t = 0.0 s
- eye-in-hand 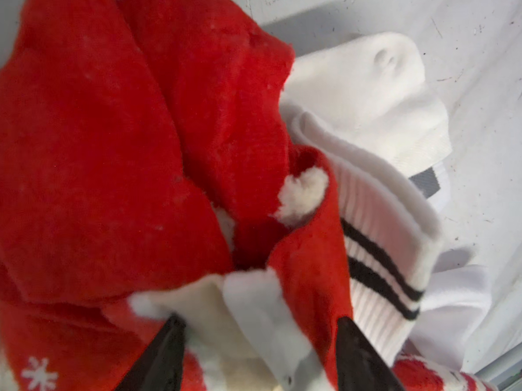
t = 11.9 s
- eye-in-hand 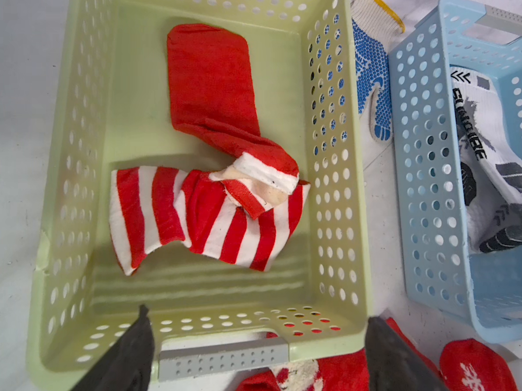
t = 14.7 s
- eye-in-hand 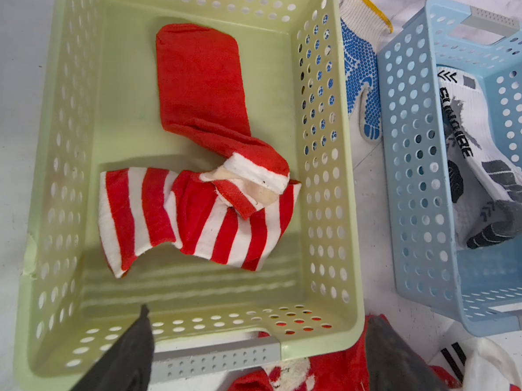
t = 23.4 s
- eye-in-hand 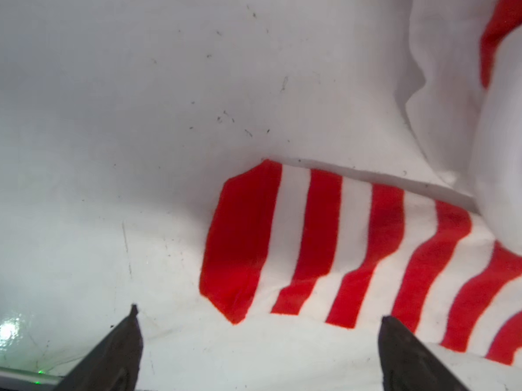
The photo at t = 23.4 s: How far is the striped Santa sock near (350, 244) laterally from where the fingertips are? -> Right: 4 centimetres
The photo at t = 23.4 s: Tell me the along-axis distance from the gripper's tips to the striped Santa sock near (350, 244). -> 4 centimetres
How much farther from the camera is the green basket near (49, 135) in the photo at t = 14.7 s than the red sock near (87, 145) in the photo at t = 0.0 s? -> 9 centimetres
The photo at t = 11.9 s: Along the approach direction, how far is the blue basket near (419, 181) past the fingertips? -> 20 centimetres
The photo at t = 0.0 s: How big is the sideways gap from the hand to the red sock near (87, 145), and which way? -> Left: 5 centimetres
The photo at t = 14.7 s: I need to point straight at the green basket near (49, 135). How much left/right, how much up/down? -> Left: 13 centimetres and up: 3 centimetres
